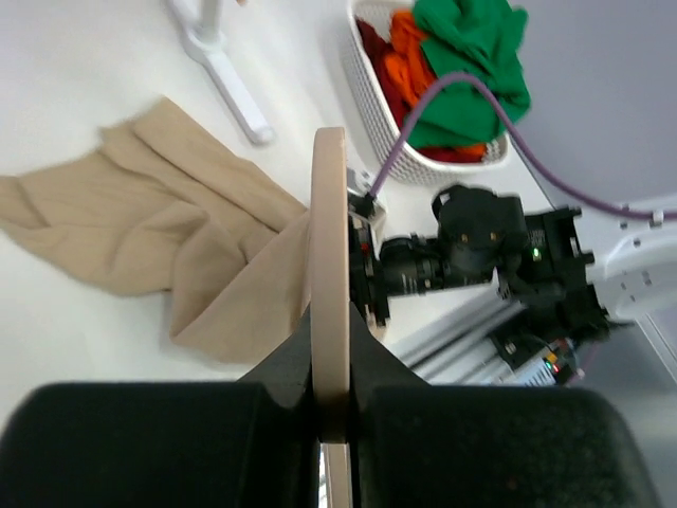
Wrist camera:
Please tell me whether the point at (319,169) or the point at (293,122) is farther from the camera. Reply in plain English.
Ranking the point at (319,169) and the point at (293,122) by depth, the farther comes out as the point at (293,122).

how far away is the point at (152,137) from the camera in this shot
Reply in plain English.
The depth at the point at (152,137) is 52.5cm.

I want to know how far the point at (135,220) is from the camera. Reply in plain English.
In this image, the depth of the point at (135,220) is roughly 48.1cm.

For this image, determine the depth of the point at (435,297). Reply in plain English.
From the viewpoint of this photo, the point at (435,297) is 61.3cm away.

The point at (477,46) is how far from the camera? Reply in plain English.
The range from the camera to the point at (477,46) is 54.6cm.

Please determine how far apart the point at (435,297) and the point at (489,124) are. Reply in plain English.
The distance separating the point at (435,297) and the point at (489,124) is roughly 27.1cm.

